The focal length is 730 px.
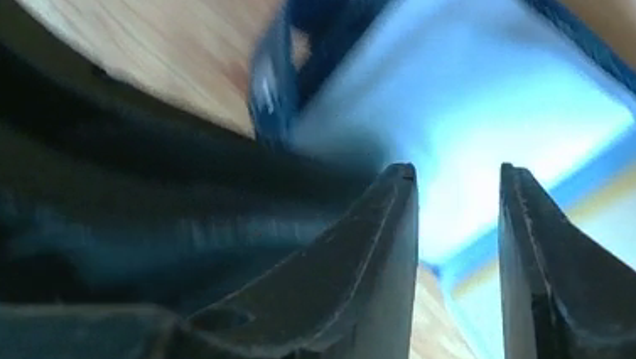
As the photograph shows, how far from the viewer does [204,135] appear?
189 mm

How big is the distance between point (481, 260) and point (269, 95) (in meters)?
0.079

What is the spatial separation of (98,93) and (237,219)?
0.043 m

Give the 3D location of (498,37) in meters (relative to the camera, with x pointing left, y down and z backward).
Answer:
(-0.043, -0.034, -0.167)

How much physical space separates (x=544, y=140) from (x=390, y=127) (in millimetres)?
42

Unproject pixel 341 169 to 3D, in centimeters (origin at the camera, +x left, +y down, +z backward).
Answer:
(-0.7, -0.3, -20.7)

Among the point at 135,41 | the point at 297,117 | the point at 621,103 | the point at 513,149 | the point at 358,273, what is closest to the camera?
the point at 358,273

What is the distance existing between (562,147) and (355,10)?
0.067 meters

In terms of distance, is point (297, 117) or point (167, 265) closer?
point (167, 265)

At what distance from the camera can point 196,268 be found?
17.8cm

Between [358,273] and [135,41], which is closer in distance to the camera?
[358,273]

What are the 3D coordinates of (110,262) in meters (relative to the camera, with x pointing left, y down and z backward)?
(0.043, 0.017, -0.167)

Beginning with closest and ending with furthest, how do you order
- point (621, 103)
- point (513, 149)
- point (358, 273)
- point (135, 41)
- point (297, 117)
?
point (358, 273) < point (621, 103) < point (513, 149) < point (297, 117) < point (135, 41)

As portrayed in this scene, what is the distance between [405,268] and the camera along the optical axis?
12.9 cm

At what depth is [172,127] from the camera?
0.185 meters

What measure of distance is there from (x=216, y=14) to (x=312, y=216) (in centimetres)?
11.9

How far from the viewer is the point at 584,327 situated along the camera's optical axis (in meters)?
0.066

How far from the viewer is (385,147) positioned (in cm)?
20.0

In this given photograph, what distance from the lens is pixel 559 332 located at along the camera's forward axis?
0.066 metres

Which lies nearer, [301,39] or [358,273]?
[358,273]

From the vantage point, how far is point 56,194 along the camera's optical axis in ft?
0.492

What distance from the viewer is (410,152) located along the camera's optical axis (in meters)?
0.198

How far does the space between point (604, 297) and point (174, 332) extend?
0.053m
